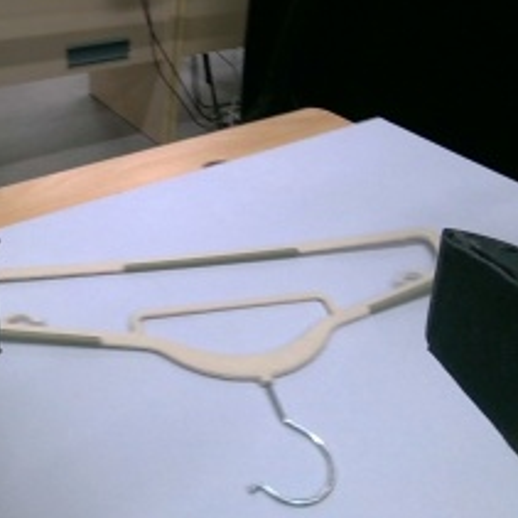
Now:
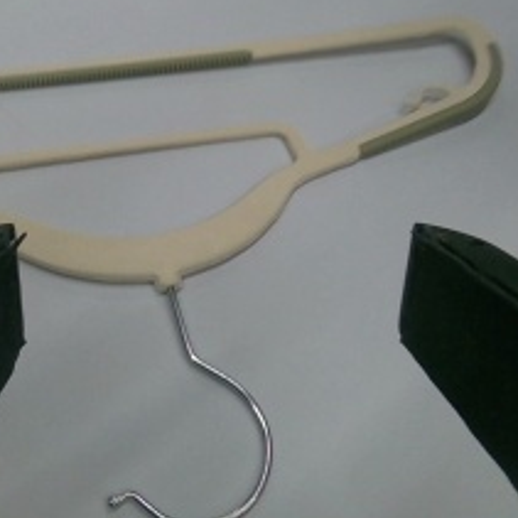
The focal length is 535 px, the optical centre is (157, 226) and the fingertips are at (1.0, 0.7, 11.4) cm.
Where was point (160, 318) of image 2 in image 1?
[264, 400]
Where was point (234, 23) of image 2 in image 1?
[284, 230]
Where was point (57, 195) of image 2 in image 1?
[194, 330]
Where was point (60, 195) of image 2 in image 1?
[196, 330]
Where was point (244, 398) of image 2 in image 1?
[316, 442]
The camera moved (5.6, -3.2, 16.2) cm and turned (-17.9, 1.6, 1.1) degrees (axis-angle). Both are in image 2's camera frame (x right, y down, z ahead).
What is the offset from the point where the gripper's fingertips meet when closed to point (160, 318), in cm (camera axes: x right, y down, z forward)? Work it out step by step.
In image 1: (264, 400)
Lens distortion: small
Corrected for the turn = (264, 400) rotated by (17.9, -1.6, -1.1) degrees = (245, 225)
Shift in y = 225 - 318 = -93 px
Pixels from centre = 225 - 226 = -1 px
Depth = (focal length · move down - pixels from centre · move ahead) / shift = (535 · (-3.2) - (-1) · 16.2) / (-93) = (-1712 - (-16.2)) / (-93) = -1695.8 / (-93) = 18.2 cm
Right of the camera = (x - centre x) · depth / focal length = (160 - 157) · 18.2 / 535 = 0.1 cm
Down from the camera = (y - centre y) · depth / focal length = (318 - 226) · 18.2 / 535 = 3.1 cm
From the fingertips = (right, down, depth) - fingertips = (0.1, 3.1, 18.2) - (1.0, 0.7, 11.4) = (-0.9, 2.4, 6.8) cm
Would the fingertips close on that exact spot? no
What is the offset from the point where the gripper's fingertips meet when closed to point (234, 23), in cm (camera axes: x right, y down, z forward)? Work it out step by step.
In image 1: (284, 230)
Lens distortion: small
Corrected for the turn = (284, 230) rotated by (17.9, -1.6, -1.1) degrees = (272, 56)
Shift in x = 272 - 234 = 38 px
Pixels from centre = 272 - 157 = 115 px
Depth = (focal length · move right - pixels from centre · move ahead) / shift = (535 · 5.6 - 115 · 16.2) / 38 = (2996 - 1863) / 38 = 1133 / 38 = 29.8 cm
Right of the camera = (x - centre x) · depth / focal length = (234 - 157) · 29.8 / 535 = 4.3 cm
Down from the camera = (y - centre y) · depth / focal length = (23 - 226) · 29.8 / 535 = -11.3 cm
From the fingertips = (right, down, depth) - fingertips = (4.3, -11.3, 29.8) - (1.0, 0.7, 11.4) = (3.3, -12.0, 18.4) cm
Would the fingertips close on that exact spot? no
